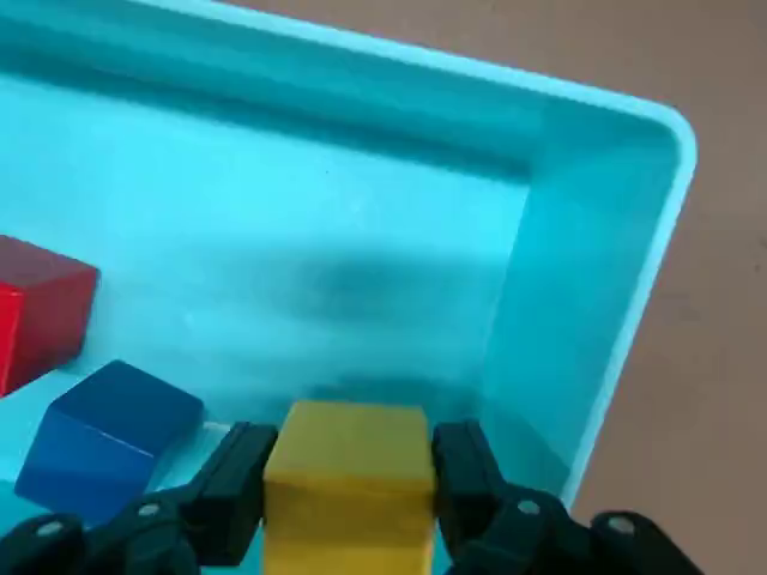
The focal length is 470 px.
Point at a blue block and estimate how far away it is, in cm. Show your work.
Location: (115, 424)
Opposite edges: (44, 415), (154, 470)
Size in the image = √((154 - 44)² + (470 - 415)²) = 123 px
True size ≈ 5.0 cm
Distance from the camera = focal length × true size / size in the image = 470 × 5.0 / 123 = 19.1 cm
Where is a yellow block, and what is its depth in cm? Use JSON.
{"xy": [346, 478], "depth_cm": 11.8}
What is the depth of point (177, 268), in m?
0.223
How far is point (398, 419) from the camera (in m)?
0.146
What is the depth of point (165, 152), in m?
0.210
